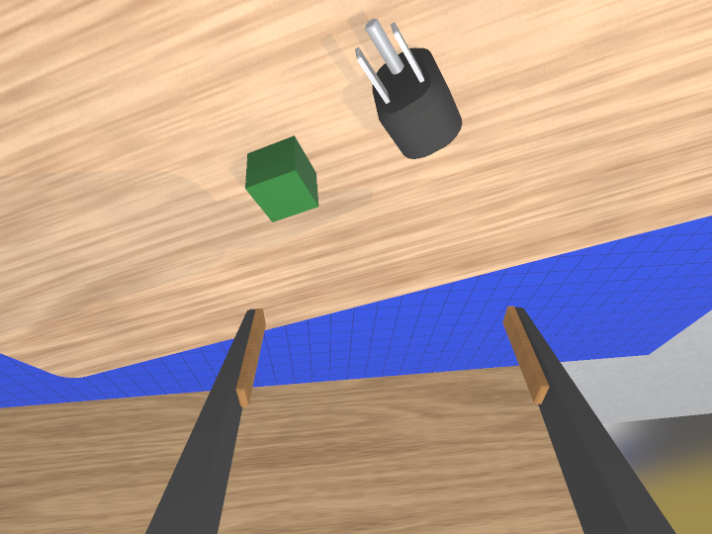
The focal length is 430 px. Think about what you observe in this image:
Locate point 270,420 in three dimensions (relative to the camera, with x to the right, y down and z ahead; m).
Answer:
(-0.115, 0.207, 0.573)

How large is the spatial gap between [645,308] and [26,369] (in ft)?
1.581

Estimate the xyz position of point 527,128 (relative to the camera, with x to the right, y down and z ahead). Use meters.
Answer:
(0.075, -0.061, 0.188)

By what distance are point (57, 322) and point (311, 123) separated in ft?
0.718

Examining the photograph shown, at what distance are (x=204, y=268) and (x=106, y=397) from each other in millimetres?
217

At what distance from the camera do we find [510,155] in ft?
0.655

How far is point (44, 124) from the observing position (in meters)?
0.162

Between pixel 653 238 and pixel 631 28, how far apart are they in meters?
0.156

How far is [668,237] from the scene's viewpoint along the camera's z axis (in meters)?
0.268

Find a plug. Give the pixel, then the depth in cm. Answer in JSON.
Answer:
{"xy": [410, 95], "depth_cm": 13.7}

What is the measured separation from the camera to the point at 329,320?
0.307m

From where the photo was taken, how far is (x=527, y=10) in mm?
147

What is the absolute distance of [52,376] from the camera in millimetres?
331

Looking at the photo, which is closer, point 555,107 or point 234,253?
point 555,107

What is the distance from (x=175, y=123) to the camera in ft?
0.550

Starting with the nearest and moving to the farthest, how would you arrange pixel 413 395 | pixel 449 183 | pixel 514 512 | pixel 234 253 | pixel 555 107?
pixel 555 107
pixel 449 183
pixel 234 253
pixel 514 512
pixel 413 395

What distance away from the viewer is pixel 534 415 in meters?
0.596

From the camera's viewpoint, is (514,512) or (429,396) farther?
(429,396)

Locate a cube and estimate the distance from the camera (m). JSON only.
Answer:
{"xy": [282, 179], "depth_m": 0.168}
